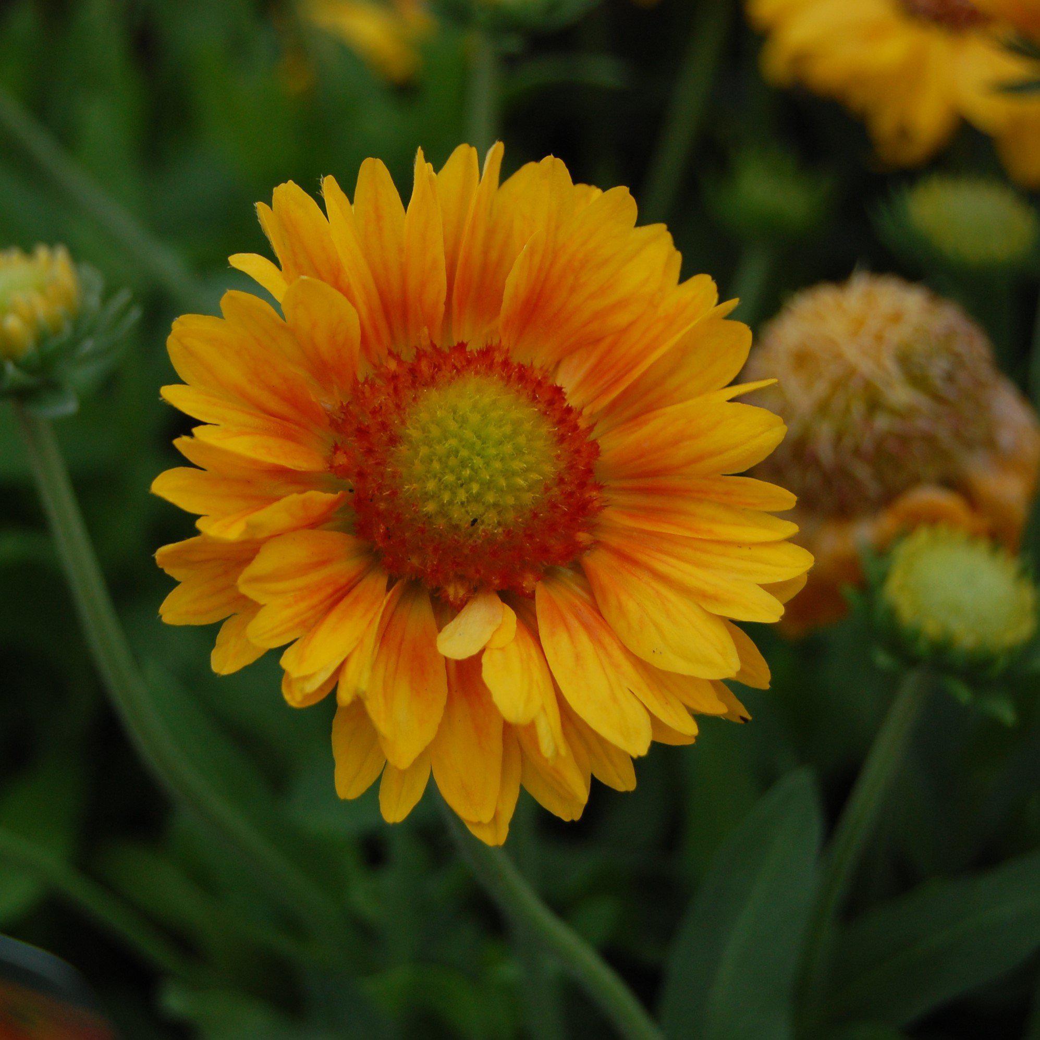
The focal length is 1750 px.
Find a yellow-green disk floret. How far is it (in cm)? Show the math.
Position in the image: (474, 453)
Endpoints: (393, 455), (555, 453)
Size in pixels = √((555 - 393)² + (455 - 453)²) = 162 px
Real size ≈ 1.7 cm
Depth = focal length · real size / size in pixels = 1750 · 1.7 / 162 = 18.4 cm
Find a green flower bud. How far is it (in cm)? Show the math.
Position in the image: (770, 197)
Endpoints: (708, 191), (828, 203)
Size in pixels = √((828 - 708)² + (203 - 191)²) = 121 px
Real size ≈ 2.0 cm
Depth = focal length · real size / size in pixels = 1750 · 2.0 / 121 = 28.9 cm
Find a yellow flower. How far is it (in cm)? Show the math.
Position in the image: (476, 482)
Endpoints: (326, 181), (632, 784)
Size in pixels = √((632 - 326)² + (784 - 181)²) = 676 px
Real size ≈ 6.7 cm
Depth = focal length · real size / size in pixels = 1750 · 6.7 / 676 = 17.3 cm
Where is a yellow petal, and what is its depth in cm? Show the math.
Position in the image: (408, 677)
Endpoints: (402, 769), (412, 584)
Size in pixels = √((412 - 402)² + (769 - 584)²) = 185 px
Real size ≈ 1.8 cm
Depth = focal length · real size / size in pixels = 1750 · 1.8 / 185 = 17.0 cm
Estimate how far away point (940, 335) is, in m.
0.23
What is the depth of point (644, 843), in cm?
26.1
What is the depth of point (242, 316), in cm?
16.4
